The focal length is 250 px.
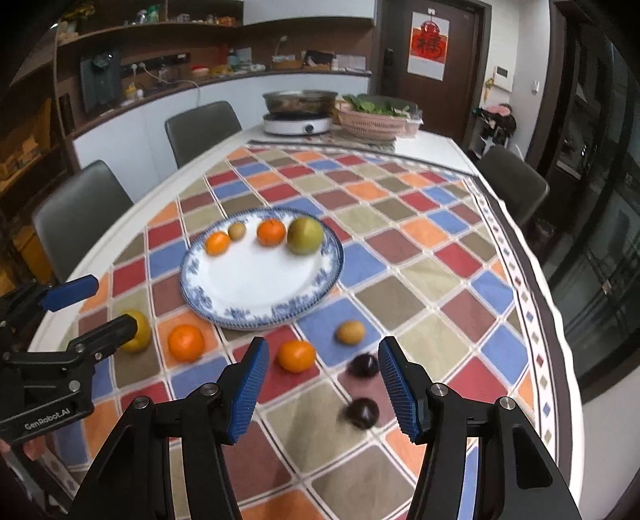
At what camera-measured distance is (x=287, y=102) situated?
635 millimetres

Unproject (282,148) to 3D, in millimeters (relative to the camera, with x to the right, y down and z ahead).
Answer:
(-119, -363, 632)

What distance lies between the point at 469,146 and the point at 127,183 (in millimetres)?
2510

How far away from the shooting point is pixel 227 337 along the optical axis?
24.3 cm

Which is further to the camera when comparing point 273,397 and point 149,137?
point 149,137

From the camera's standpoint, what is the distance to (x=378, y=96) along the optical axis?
108.4cm

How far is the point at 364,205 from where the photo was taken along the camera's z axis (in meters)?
0.426

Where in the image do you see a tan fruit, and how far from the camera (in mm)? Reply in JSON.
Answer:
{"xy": [349, 332], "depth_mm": 233}

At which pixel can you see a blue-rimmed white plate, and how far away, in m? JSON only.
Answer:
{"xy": [257, 281], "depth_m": 0.294}

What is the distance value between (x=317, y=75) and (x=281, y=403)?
201.2 cm

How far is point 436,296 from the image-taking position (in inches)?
11.43

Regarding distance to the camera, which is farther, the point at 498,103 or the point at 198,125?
the point at 498,103

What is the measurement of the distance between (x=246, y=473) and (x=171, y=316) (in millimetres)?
197

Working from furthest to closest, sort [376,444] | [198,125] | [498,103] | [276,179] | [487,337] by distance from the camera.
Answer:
[498,103], [198,125], [276,179], [487,337], [376,444]

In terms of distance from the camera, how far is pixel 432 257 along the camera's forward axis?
0.340 m

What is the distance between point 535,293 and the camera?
29.7 centimetres

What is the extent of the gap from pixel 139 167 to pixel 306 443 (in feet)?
3.985

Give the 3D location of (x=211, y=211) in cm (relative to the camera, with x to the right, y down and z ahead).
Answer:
(-20.5, -11.6, 40.5)

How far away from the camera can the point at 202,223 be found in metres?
0.381
